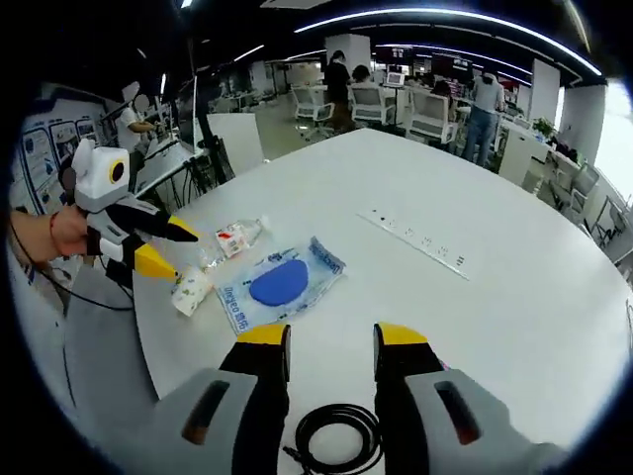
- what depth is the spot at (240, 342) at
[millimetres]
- 79 millimetres
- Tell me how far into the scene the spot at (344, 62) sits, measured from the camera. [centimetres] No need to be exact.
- 263 centimetres
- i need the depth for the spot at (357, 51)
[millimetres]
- 3941 millimetres
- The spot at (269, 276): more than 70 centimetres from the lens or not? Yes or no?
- No
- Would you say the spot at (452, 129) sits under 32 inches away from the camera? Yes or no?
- No
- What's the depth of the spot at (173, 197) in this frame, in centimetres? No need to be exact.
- 156 centimetres
